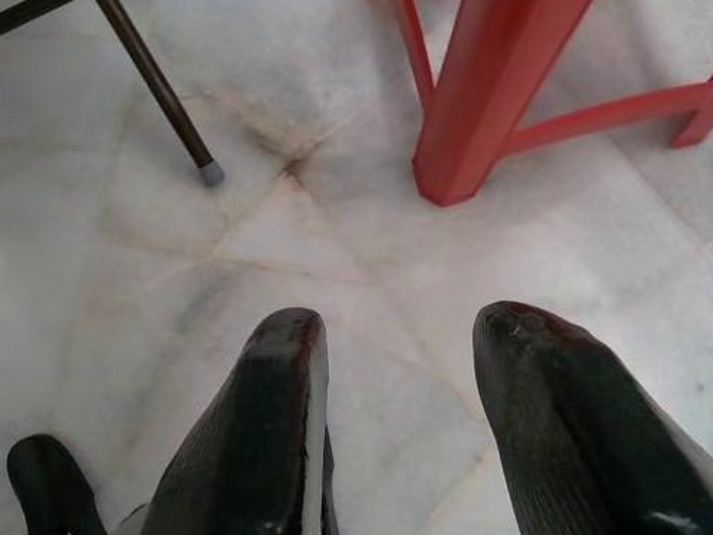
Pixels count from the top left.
Point column 52, row 157 or point column 471, row 496: which one is farther away from the camera? Return JSON.

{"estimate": "point column 52, row 157"}

How much distance separates the camera from point column 331, row 116? [meters] Return JSON.

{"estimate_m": 0.721}

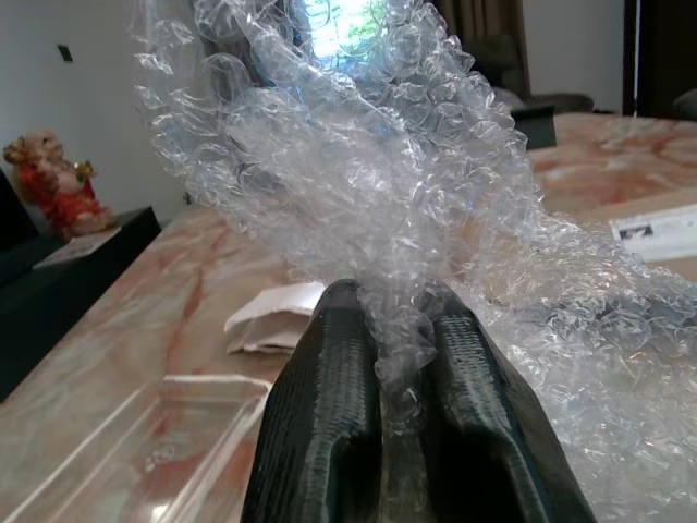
Point column 402, row 32 or point column 237, row 396: which one is farther away from the camera? Return JSON.

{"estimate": "point column 237, row 396"}

How much distance separates the camera from point column 306, row 122? [meters] Return JSON.

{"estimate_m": 0.101}

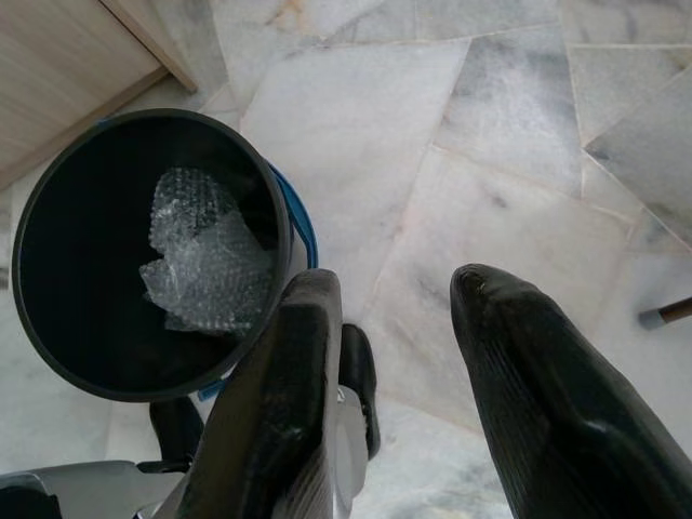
Point column 239, row 124 or point column 623, row 222: which one is farther away from the camera? Return JSON.

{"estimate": "point column 239, row 124"}

How much distance separates the camera from point column 236, row 119? [meters] Return JSON.

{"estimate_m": 0.748}

